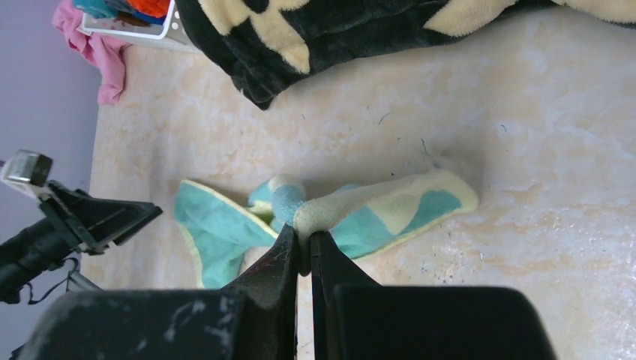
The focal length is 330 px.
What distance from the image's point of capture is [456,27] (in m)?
0.24

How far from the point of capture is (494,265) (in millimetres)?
268

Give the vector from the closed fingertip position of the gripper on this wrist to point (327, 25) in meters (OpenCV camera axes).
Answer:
(0.011, -0.146, 0.111)

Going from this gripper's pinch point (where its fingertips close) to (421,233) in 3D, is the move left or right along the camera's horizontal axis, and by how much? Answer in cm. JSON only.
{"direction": "right", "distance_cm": 9.8}

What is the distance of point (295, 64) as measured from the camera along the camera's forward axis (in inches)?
12.32

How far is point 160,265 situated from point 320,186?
0.35m

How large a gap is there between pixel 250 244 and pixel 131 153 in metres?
0.37

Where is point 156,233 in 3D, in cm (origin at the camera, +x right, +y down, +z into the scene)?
(-27.7, 8.8, 55.2)

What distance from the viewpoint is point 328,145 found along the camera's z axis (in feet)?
1.20

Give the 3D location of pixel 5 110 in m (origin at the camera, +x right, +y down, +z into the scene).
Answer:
(-0.609, -0.139, 0.625)

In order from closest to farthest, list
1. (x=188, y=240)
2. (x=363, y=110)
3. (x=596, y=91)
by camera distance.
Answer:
(x=596, y=91), (x=363, y=110), (x=188, y=240)

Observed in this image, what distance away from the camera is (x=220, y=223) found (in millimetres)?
422

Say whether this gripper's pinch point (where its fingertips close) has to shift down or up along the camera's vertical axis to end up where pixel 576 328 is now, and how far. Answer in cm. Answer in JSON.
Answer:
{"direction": "down", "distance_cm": 8.8}

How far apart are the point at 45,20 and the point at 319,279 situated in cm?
87.5

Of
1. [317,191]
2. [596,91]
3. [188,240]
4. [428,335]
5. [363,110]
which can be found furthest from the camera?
[188,240]

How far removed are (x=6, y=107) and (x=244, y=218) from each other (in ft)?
1.98

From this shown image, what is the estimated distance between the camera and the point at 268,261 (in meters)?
0.10

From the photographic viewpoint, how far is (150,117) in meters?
0.59

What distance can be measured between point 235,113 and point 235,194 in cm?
11.4

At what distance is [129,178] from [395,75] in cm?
53.4

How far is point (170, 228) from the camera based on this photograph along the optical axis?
1.739 ft

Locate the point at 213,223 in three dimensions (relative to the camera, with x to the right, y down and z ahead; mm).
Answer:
(-141, 56, 435)

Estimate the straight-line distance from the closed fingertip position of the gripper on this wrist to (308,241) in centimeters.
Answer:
3.5

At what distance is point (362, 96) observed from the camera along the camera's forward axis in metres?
0.34

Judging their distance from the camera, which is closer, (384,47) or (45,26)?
(384,47)

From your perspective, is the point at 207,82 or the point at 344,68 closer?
the point at 344,68

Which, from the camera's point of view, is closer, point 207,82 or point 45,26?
point 207,82
